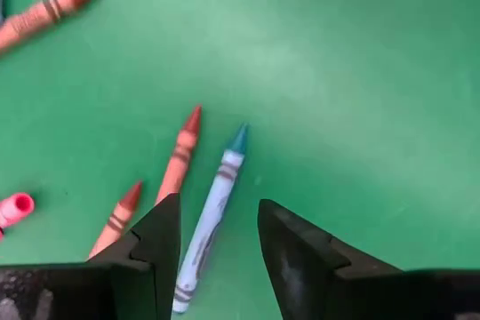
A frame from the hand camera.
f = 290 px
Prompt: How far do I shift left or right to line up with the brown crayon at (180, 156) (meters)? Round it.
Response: Maybe 0.02m left.

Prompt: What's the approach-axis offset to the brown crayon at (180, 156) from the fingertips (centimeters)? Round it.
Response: It's 2cm.

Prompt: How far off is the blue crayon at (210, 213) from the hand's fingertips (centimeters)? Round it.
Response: Distance is 2cm.

